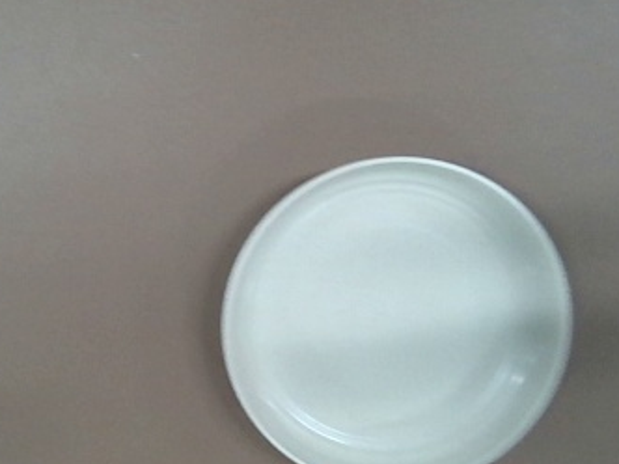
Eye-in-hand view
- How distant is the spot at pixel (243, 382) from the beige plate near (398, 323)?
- Approx. 100 mm.
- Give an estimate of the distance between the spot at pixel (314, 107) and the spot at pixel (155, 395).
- Approx. 202 mm.
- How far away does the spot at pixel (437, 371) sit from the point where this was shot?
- Approx. 450 mm.
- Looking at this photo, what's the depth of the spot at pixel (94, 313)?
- Approx. 433 mm.
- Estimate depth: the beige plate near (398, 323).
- Approx. 443 mm.
